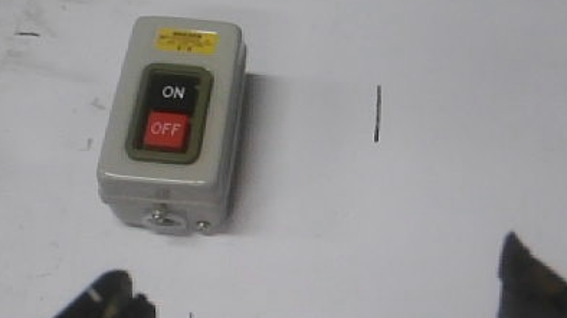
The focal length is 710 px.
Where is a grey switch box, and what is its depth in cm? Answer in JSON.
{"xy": [170, 147], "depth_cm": 31.6}
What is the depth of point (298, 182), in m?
0.368
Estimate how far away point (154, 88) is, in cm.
33.2
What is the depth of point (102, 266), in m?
0.340
